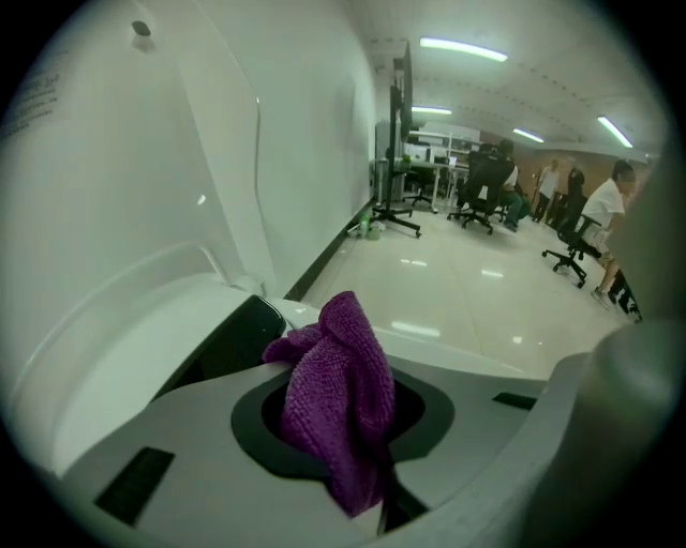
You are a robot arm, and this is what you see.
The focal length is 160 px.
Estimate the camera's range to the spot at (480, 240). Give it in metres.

Roughly 1.425 metres from the viewpoint.

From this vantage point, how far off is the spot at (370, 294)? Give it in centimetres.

92.3 centimetres.

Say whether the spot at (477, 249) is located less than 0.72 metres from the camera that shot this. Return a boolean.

false

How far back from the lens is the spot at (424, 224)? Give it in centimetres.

It's 177.1 centimetres away.

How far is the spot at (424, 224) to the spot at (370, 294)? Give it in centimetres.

Just about 137.9 centimetres.

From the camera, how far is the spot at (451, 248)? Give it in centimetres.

It's 129.1 centimetres away.

